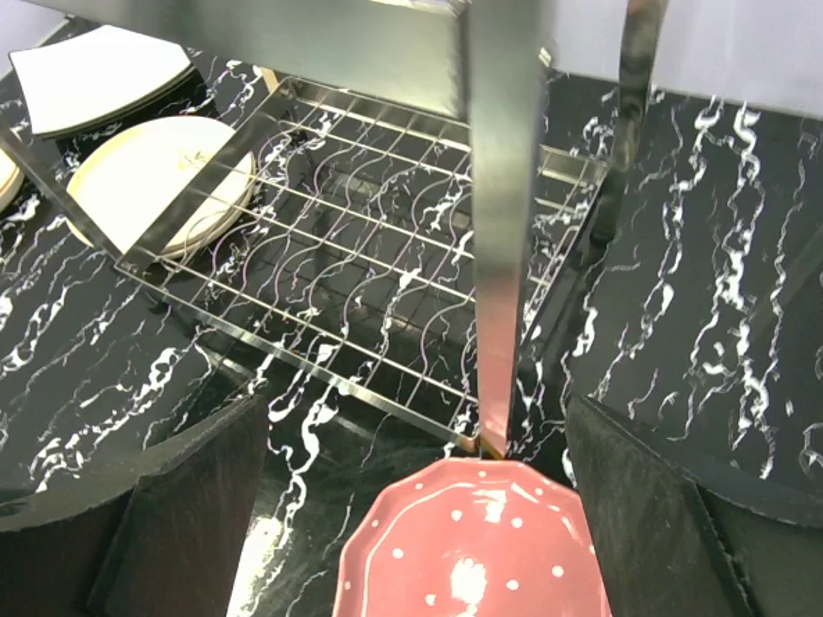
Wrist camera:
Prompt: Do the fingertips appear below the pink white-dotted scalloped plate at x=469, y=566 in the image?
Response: no

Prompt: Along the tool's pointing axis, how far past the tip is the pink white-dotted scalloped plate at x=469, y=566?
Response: 4.0 centimeters

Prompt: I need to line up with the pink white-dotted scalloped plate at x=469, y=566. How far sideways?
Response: right 3.5 centimeters

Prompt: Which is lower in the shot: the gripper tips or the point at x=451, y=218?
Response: the gripper tips

